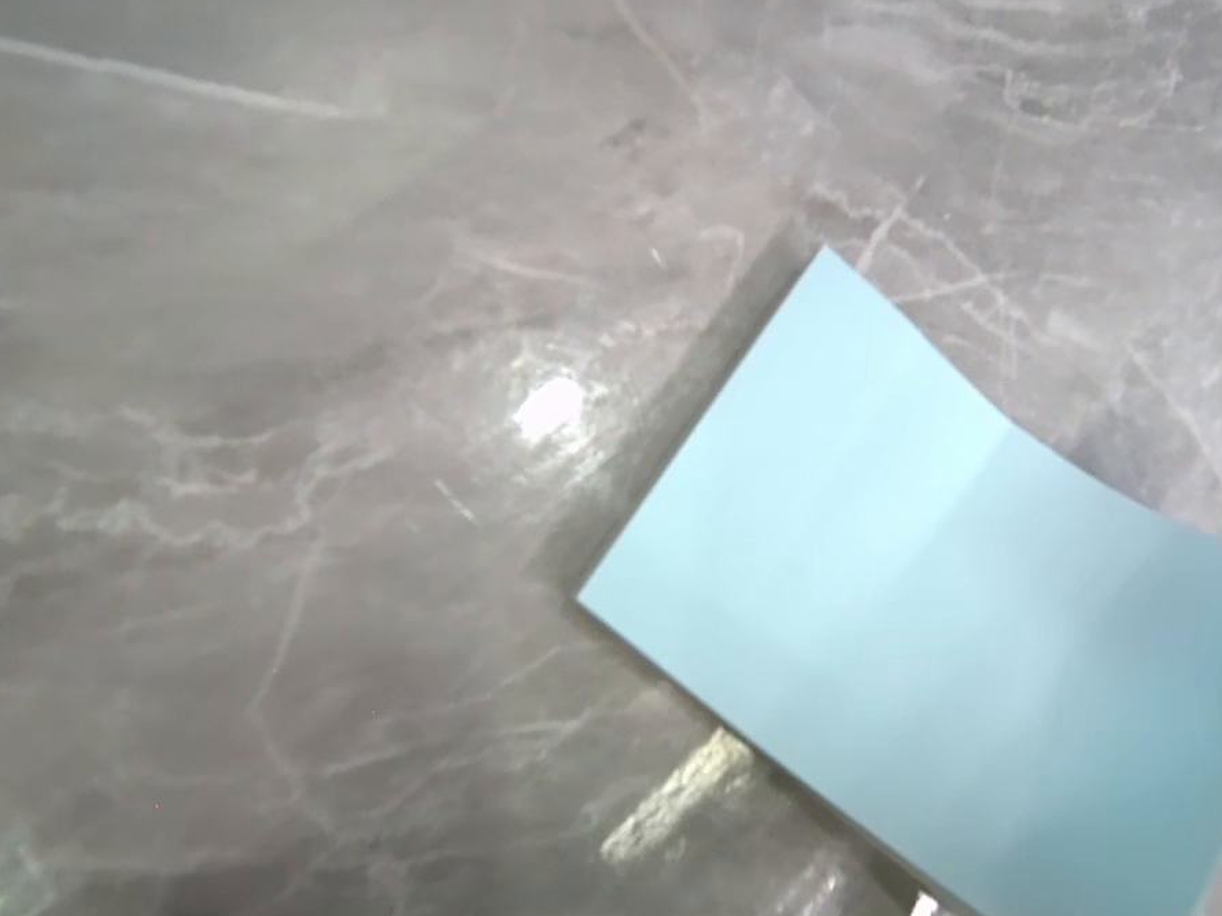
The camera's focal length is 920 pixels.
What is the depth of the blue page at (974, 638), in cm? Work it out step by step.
Physical span ≈ 5.2 cm
Edges: (851, 819), (1086, 476)
Span in the image = sqrt((1086 - 851)^2 + (819 - 476)^2) = 416 px
Distance from the camera = focal length * physical span / span in the image = 920 * 5.2 / 416 = 11.5 cm
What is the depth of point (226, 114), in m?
0.106
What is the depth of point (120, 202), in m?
0.102
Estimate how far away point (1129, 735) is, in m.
0.111
